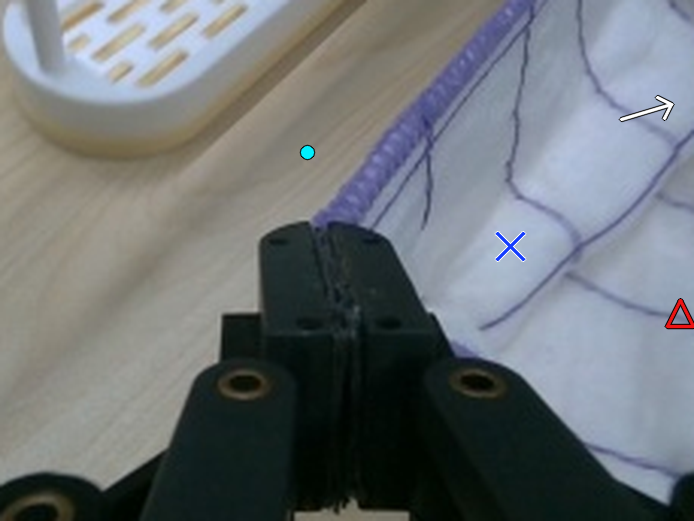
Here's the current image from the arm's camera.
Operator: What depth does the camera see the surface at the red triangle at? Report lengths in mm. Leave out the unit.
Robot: 201
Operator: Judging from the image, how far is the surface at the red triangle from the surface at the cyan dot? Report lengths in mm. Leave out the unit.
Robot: 118
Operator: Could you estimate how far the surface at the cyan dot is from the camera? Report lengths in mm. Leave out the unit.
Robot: 206
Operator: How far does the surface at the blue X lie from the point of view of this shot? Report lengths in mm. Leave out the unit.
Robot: 201
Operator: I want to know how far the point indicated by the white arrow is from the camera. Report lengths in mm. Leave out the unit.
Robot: 228
